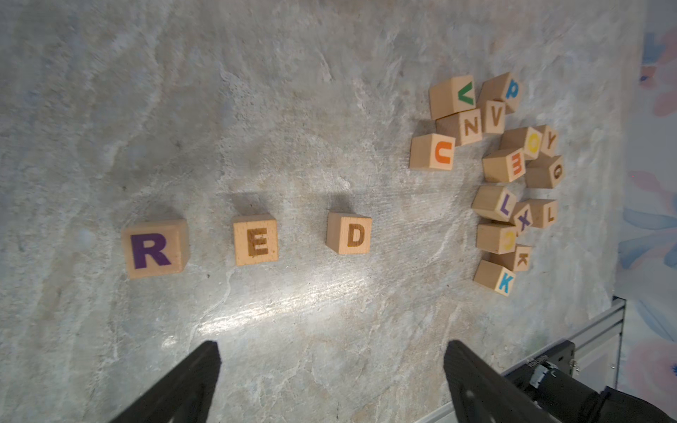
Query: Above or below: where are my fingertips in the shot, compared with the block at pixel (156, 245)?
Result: below
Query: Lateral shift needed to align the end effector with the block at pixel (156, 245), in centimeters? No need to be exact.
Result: 11 left
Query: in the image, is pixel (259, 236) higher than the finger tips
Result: yes
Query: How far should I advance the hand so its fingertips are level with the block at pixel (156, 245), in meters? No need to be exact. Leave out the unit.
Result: 0.06
